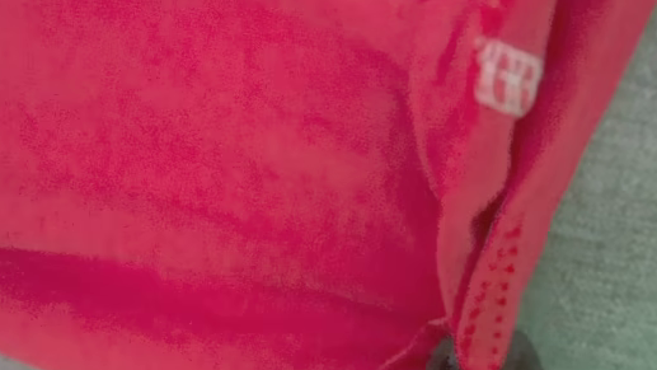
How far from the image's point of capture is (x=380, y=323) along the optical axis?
93 mm

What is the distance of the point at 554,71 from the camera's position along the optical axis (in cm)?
8.1

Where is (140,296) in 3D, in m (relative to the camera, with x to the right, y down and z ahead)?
(-0.029, 0.018, 0.106)

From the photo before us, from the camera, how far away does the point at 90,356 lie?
0.108m

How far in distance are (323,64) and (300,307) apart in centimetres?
3.7

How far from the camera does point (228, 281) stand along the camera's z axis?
101mm

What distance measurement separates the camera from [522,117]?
0.272 feet

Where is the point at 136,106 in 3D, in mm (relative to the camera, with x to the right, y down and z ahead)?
(-29, -12, 107)

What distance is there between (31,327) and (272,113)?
5.4cm

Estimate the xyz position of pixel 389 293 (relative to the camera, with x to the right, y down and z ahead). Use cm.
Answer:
(0.9, 1.6, 9.2)

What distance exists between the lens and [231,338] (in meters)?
0.101

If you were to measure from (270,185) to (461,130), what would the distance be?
32mm

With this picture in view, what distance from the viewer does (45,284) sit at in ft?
0.366

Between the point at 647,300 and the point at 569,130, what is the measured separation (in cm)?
2.9

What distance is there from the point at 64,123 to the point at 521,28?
0.074m

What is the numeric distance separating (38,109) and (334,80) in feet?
0.161

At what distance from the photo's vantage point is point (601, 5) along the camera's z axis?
0.079 metres

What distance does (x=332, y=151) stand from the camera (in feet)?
0.315
